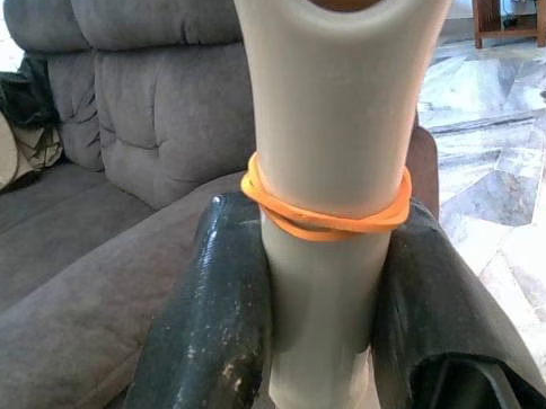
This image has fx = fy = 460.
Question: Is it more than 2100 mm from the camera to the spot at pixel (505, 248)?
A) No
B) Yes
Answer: A

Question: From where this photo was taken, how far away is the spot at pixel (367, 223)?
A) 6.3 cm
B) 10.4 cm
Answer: A

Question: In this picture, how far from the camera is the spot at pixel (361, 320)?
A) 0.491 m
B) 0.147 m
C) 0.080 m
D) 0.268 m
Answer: C

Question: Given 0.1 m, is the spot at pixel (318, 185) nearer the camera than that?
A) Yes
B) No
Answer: A

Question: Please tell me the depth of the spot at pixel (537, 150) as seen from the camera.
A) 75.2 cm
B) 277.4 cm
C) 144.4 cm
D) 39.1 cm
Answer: C

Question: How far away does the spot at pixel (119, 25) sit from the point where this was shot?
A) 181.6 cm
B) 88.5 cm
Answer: B

